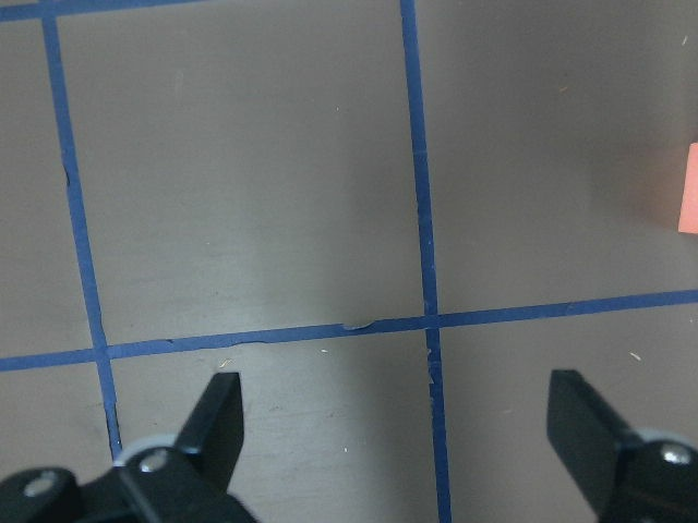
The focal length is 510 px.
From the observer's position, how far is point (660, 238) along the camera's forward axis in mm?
363

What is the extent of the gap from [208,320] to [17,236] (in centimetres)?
14.4

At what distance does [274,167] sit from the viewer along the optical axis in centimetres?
35.1

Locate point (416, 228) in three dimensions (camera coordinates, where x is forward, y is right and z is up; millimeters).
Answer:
(359, 41, 22)

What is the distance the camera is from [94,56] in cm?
33.9

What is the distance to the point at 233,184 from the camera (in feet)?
1.157

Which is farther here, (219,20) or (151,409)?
(151,409)

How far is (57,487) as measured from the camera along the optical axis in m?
0.092

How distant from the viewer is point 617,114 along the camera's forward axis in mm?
350

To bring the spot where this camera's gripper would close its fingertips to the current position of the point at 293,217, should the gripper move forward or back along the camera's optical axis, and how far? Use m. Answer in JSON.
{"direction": "forward", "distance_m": 0.197}

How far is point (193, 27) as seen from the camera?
0.338 m

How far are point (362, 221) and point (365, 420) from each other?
0.147 meters

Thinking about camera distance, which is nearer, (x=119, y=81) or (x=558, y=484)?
(x=119, y=81)

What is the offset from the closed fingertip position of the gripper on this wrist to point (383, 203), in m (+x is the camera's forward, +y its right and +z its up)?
(0.197, 0.006, 0.078)

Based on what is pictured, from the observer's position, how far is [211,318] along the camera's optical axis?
1.201 ft

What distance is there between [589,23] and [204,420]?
0.353m

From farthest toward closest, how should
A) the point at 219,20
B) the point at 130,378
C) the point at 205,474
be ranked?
the point at 130,378
the point at 219,20
the point at 205,474

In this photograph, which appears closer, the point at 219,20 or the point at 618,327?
the point at 219,20

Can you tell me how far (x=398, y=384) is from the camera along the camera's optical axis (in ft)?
1.233

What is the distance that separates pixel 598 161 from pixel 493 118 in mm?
80

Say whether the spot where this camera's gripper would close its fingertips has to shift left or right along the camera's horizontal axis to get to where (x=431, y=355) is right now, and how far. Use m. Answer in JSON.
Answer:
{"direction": "right", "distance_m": 0.042}

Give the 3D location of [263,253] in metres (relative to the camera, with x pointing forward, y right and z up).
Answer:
(0.360, -0.067, 0.005)

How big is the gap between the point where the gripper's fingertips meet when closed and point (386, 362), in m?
0.217

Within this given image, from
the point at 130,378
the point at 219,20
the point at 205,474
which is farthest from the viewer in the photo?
the point at 130,378

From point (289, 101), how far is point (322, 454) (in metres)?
0.257

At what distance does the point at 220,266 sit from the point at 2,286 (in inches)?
6.11

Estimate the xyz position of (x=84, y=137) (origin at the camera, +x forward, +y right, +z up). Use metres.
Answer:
(0.346, -0.186, 0.083)
